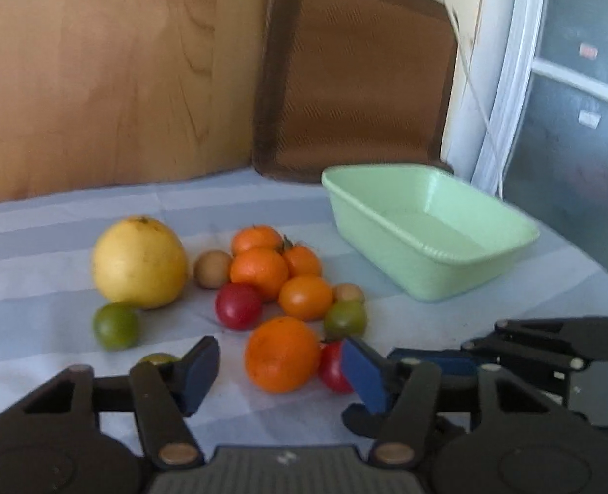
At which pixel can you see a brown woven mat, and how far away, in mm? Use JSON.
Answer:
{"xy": [356, 89], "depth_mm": 496}

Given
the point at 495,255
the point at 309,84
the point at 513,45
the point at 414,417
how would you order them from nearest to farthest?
the point at 414,417
the point at 495,255
the point at 309,84
the point at 513,45

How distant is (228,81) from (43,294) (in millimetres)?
312

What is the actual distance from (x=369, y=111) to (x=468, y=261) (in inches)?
14.61

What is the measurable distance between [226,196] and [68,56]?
0.806 ft

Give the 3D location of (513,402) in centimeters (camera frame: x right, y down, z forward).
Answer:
(5.4, 3.9, 7.6)

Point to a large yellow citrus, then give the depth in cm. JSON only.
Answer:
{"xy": [140, 263], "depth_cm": 20.0}

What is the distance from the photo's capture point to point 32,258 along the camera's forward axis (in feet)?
0.83

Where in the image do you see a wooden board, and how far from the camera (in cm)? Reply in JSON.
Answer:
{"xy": [56, 59], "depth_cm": 28.2}

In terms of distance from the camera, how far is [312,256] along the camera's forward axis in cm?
26.0

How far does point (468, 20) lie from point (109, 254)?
2.298ft

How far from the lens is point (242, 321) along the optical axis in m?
0.21

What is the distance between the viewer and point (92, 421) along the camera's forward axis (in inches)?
2.44

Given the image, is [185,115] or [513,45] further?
[513,45]

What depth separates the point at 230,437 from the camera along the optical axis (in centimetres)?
16.3

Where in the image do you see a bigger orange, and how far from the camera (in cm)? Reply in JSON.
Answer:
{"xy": [283, 355], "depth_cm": 17.2}

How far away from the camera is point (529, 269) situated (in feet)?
1.14

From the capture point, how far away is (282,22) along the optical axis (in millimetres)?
387

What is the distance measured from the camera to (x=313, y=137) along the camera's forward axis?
1.671 ft

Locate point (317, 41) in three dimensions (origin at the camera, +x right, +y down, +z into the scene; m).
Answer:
(0.020, -0.269, 0.424)

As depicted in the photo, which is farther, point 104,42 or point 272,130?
point 272,130
